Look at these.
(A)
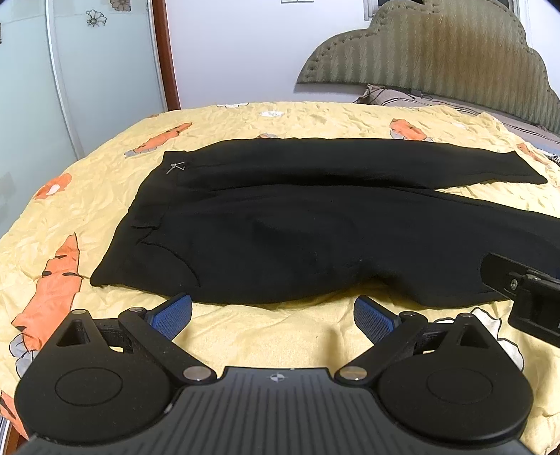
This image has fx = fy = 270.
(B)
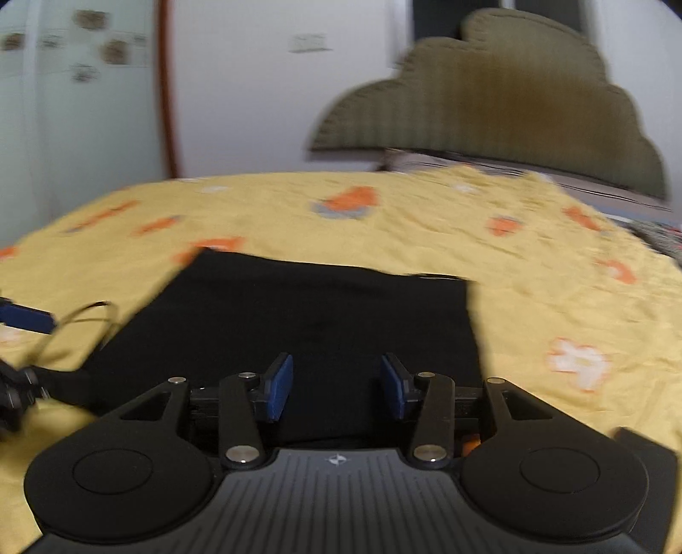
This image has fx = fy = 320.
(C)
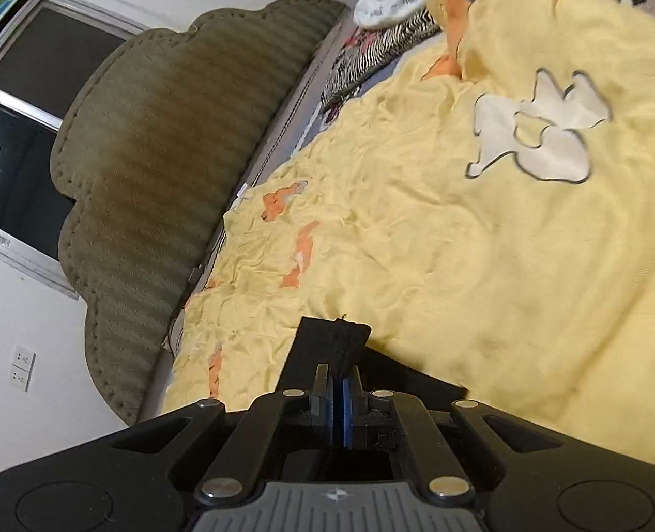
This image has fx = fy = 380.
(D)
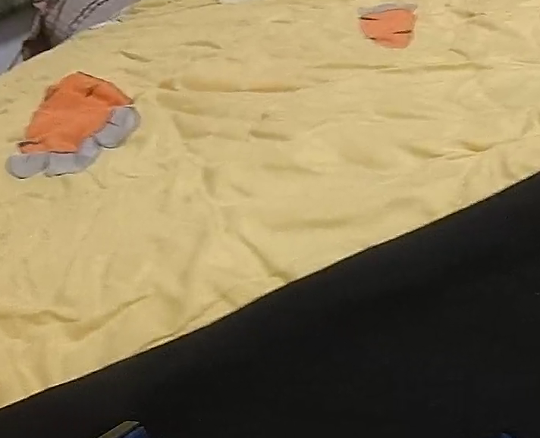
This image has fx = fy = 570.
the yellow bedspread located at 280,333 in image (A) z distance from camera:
17.9 cm.
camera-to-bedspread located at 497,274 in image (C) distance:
13.3 cm.
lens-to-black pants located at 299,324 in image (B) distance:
20.2 cm.
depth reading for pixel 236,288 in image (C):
50.3 cm.
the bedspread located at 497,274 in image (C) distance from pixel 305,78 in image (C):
147.1 cm.
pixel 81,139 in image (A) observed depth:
73.8 cm.
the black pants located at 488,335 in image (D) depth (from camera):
17.1 cm.
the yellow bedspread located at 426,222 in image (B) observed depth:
44.5 cm.
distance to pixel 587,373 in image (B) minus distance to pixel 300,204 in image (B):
-35.0 cm.
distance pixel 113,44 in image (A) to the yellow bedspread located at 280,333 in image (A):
131.6 cm.
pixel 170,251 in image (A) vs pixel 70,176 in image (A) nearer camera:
Pixel 170,251 in image (A).
